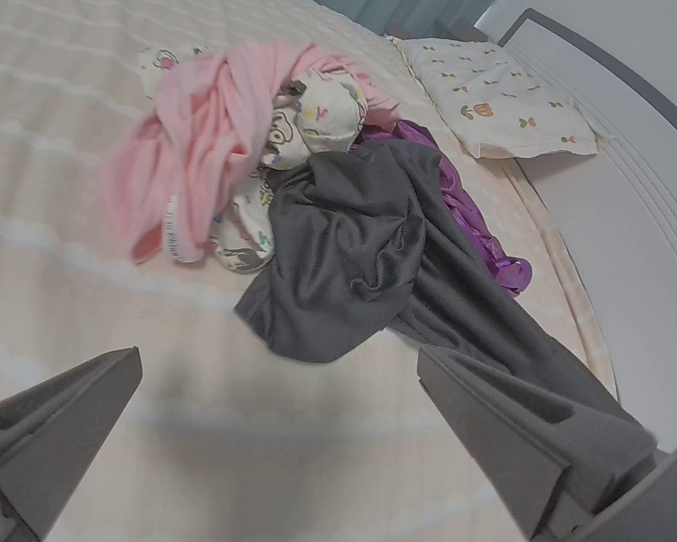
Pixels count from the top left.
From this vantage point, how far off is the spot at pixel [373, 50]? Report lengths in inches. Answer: It's roughly 30 in from the lens.
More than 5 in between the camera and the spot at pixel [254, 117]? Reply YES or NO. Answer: YES
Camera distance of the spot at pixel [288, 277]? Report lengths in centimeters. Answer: I'd say 21 cm.
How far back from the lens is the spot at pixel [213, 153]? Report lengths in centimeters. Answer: Approximately 16 cm.
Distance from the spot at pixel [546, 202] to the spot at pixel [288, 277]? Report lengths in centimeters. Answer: Roughly 83 cm in a straight line.
